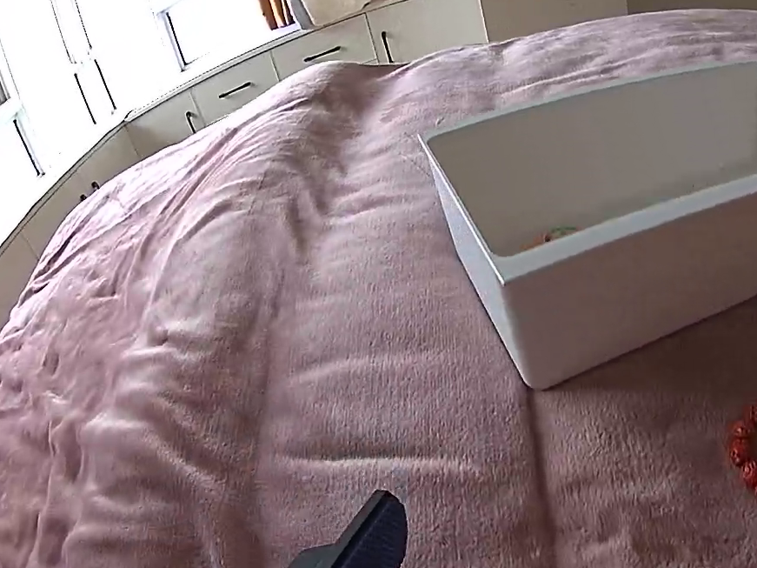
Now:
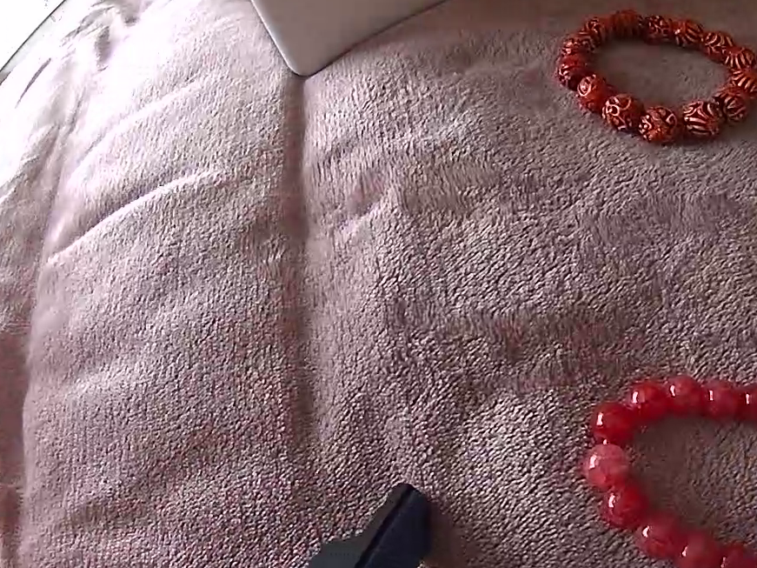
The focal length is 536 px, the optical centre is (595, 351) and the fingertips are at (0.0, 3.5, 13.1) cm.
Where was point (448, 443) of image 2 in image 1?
out of view
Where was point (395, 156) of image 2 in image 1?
[625, 503]
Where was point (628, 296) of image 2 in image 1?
out of view
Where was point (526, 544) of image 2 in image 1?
out of view
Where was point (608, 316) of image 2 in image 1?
out of view
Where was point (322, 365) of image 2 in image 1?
out of view
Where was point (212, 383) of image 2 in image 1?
out of view
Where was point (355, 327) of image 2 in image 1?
out of view
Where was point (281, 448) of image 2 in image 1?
out of view
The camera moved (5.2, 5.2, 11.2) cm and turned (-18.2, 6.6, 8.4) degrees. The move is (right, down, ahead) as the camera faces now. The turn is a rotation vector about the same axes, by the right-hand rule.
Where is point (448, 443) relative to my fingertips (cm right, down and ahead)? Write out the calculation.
In image 1: out of view, so can't triangulate
Depth ≈ 12.1 cm
Right of the camera = (x − centre x) × depth ÷ focal length = (448 − 595) × 12.1 ÷ 536 = -3.3 cm
Down from the camera = (y − centre y) × depth ÷ focal length = (443 − 351) × 12.1 ÷ 536 = 2.1 cm
Offset = (right, down, depth) − fingertips = (-3.3, 2.1, 12.1) − (0.0, 3.5, 13.1) = (-3.3, -1.4, -1.0) cm
If I closed now, would that point be between the fingertips? maybe
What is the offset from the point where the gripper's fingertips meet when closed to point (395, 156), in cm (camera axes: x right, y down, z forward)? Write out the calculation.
In image 1: (625, 503)
Lens distortion: too large to triangulate
Depth ≈ 15.5 cm
Right of the camera ≈ -6.4 cm
Down from the camera ≈ -6.3 cm
Offset = (right, down, depth) − fingertips = (-6.4, -6.3, 15.5) − (0.0, 3.5, 13.1) = (-6.4, -9.8, 2.4) cm
If I closed now, would that point be between the fingertips? no
